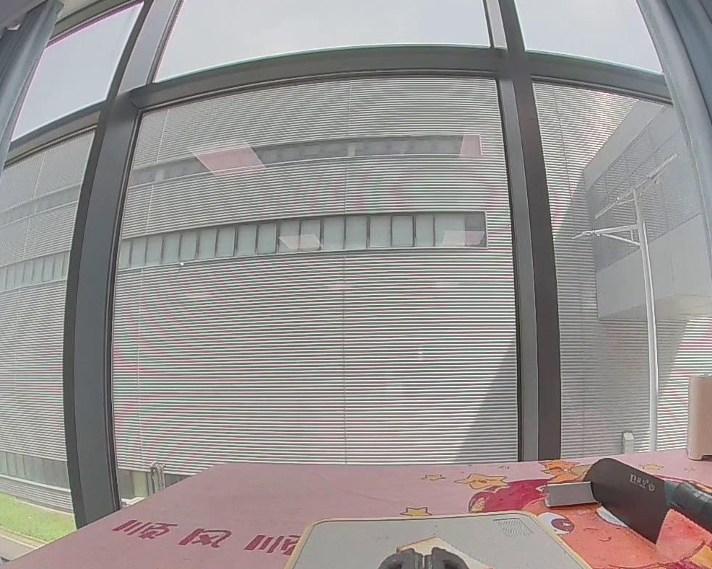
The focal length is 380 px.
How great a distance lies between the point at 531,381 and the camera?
91.7cm

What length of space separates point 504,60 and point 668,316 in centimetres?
98.7

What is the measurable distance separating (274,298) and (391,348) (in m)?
0.386

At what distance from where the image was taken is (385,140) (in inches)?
47.71

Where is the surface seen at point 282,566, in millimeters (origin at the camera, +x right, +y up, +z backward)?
(-72, -240, -269)

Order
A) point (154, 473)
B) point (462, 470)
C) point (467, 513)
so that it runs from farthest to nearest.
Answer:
point (154, 473) > point (462, 470) > point (467, 513)

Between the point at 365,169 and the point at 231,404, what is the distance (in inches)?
32.83

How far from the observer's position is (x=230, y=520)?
377 millimetres

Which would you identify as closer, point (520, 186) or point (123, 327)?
point (520, 186)

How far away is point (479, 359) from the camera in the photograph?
1010 mm

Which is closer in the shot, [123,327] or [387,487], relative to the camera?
[387,487]

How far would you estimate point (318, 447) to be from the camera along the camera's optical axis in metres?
1.021

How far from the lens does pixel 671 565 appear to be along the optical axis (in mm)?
184

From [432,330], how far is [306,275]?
40.6 centimetres

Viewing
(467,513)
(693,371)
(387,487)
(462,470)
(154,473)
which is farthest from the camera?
(154,473)

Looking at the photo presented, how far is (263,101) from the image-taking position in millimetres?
1332

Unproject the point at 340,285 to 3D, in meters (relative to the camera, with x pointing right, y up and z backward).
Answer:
(-0.046, -0.002, -1.122)

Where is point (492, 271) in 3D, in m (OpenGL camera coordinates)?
(0.394, 0.046, -1.061)

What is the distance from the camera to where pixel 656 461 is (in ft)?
1.606

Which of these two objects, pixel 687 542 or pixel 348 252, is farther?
pixel 348 252

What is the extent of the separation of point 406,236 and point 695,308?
0.948 m

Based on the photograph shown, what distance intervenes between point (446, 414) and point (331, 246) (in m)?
0.599

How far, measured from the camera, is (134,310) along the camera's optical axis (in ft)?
4.097
